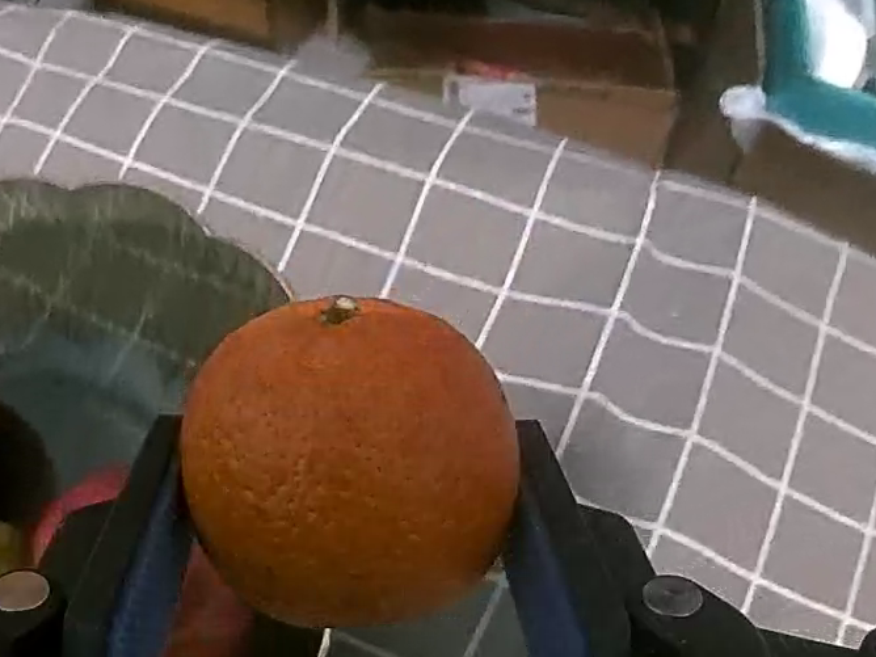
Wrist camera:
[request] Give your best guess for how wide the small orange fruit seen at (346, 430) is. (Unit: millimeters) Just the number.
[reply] 41
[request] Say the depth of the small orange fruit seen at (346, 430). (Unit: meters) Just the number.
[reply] 0.089
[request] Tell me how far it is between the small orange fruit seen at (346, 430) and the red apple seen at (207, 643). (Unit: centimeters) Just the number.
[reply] 12.1
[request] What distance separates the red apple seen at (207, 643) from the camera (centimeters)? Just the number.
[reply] 17.7
